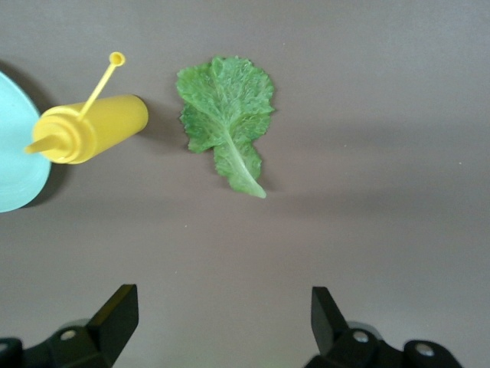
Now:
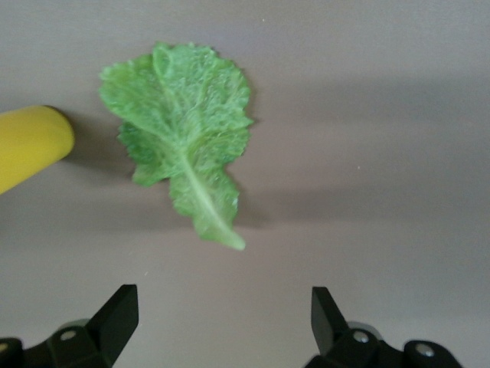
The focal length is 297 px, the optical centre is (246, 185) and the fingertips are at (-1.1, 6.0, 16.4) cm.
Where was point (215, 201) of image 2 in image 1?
[246, 164]
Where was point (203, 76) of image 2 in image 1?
[242, 78]
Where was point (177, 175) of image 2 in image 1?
[221, 144]
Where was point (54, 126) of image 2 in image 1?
[135, 109]
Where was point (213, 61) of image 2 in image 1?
[250, 69]
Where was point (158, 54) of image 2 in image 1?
[215, 62]
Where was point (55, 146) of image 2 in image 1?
[133, 124]
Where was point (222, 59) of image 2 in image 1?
[256, 67]
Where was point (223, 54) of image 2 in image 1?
[256, 64]
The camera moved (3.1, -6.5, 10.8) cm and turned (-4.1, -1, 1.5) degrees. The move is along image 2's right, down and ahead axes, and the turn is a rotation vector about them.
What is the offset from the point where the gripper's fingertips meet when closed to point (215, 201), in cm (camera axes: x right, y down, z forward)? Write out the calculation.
Same point in image 1: (246, 164)
Lens distortion: small
With the camera's turn undone = (246, 164) rotated by (4.1, 1, -1.5) degrees = (250, 142)
Parallax in y = 142 - 201 = -59 px
Pixels from centre = 142 - 185 = -43 px
Depth = (focal length * move down - pixels from centre * move ahead) / parallax = (297 * (-6.5) - (-43) * 10.8) / (-59) = (-1930.5 - (-464.4)) / (-59) = -1466.1 / (-59) = 24.8 cm
Right of the camera = (x - centre x) * depth / focal length = (215 - 246) * 24.8 / 297 = -2.6 cm
Down from the camera = (y - centre y) * depth / focal length = (201 - 185) * 24.8 / 297 = 1.3 cm
From the fingertips = (right, down, depth) - fingertips = (-2.6, 1.3, 24.8) - (-1.1, 6.0, 16.4) = (-1.5, -4.7, 8.4) cm
Would the fingertips close on that exact spot? no
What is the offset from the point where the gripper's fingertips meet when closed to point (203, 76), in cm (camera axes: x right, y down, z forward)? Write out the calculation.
Same point in image 1: (242, 78)
Lens distortion: small
With the camera's turn undone = (242, 78) rotated by (4.1, 1, -1.5) degrees = (244, 53)
Parallax in x = 244 - 203 = 41 px
Pixels from centre = 244 - 246 = -2 px
Depth = (focal length * move right - pixels from centre * move ahead) / parallax = (297 * 3.1 - (-2) * 10.8) / 41 = (920.7 - (-21.6)) / 41 = 942.3 / 41 = 23.0 cm
Right of the camera = (x - centre x) * depth / focal length = (203 - 246) * 23.0 / 297 = -3.3 cm
Down from the camera = (y - centre y) * depth / focal length = (76 - 185) * 23.0 / 297 = -8.4 cm
From the fingertips = (right, down, depth) - fingertips = (-3.3, -8.4, 23.0) - (-1.1, 6.0, 16.4) = (-2.2, -14.4, 6.6) cm
Would the fingertips close on that exact spot? no
